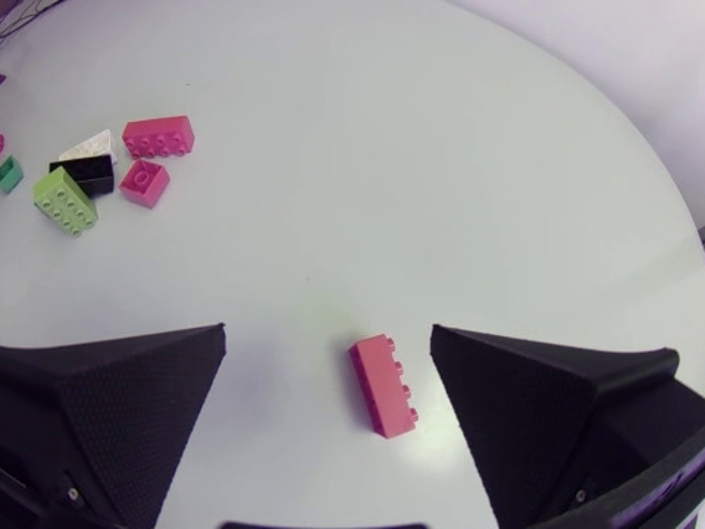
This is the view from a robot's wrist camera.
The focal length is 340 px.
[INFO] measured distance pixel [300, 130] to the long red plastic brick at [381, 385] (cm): 23.0
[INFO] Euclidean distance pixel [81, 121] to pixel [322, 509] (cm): 45.2
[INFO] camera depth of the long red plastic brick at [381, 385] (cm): 18.9
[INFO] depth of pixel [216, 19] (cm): 36.0
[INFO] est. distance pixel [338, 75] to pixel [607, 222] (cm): 35.8
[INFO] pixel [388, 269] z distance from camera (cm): 25.0
